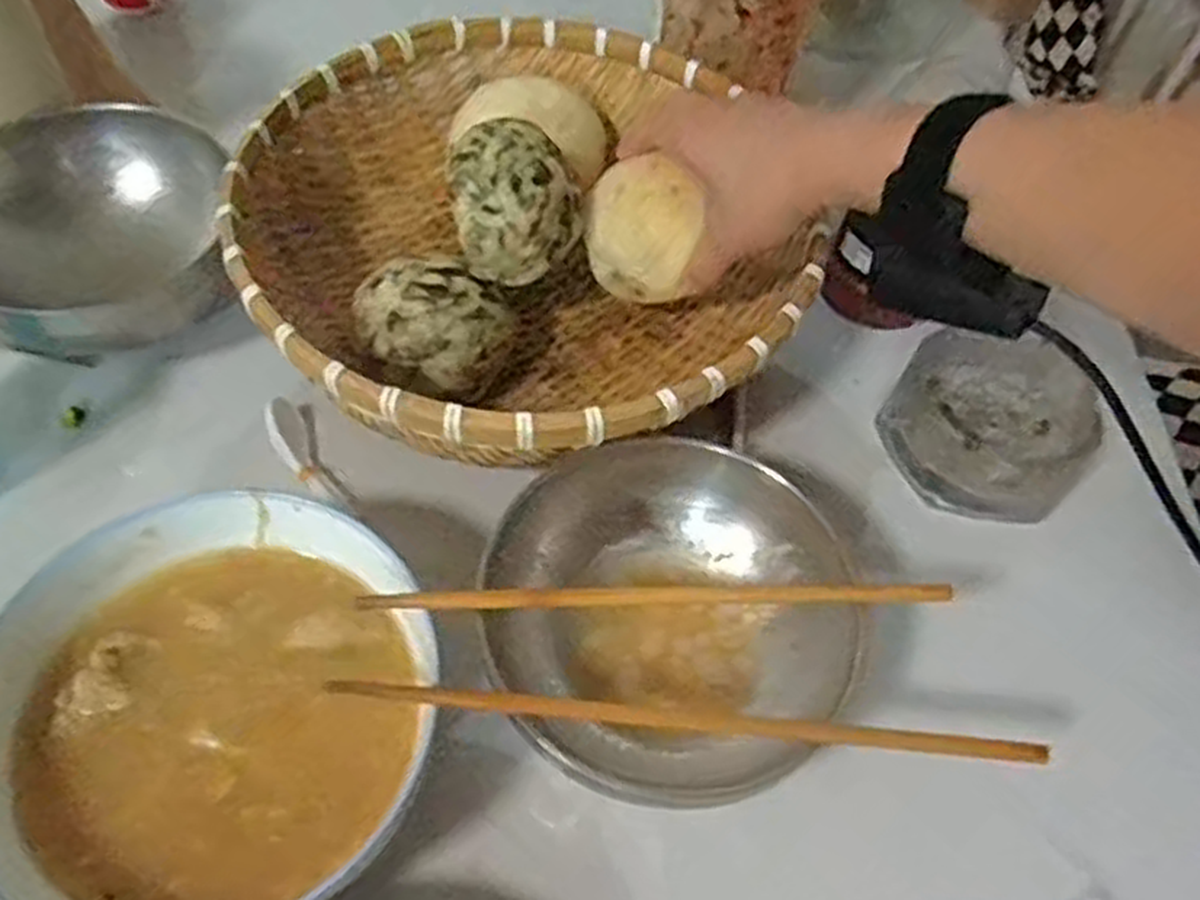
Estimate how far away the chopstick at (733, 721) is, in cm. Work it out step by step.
Edge pixels: (326, 689), (1049, 753)
Physical size ≈ 27.0 cm
Apparent size = √((1049 − 326)² + (753 − 689)²) = 726 px
Focal length ≈ 950 px
Distance = focal length × physical size / apparent size = 950 × 27.0 / 726 = 35.3 cm
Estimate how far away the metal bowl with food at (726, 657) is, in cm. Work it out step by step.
Edge pixels: (479, 616), (868, 616)
Physical size ≈ 17.0 cm
Apparent size = 868 − 479 = 389 px
Distance = focal length × physical size / apparent size = 950 × 17.0 / 389 = 41.5 cm
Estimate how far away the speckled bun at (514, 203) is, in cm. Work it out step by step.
Edge pixels: (512, 117), (512, 288)
Physical size ≈ 8.8 cm
Apparent size = 288 − 117 = 171 px
Distance = focal length × physical size / apparent size = 950 × 8.8 / 171 = 48.9 cm
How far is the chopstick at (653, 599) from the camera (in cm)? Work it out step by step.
Edge pixels: (356, 603), (953, 591)
Physical size ≈ 23.3 cm
Apparent size = √((953 − 356)² + (603 − 591)²) = 597 px
Distance = focal length × physical size / apparent size = 950 × 23.3 / 597 = 37.1 cm
